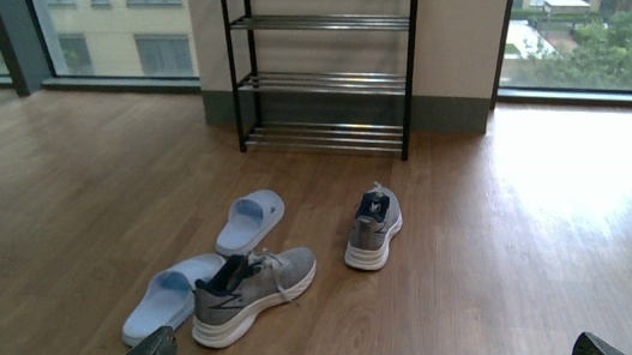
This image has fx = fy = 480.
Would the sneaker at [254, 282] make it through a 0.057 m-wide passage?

no

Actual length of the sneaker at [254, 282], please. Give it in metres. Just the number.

0.26

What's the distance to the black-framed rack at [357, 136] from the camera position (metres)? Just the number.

1.61

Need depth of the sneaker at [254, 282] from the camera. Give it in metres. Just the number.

0.84

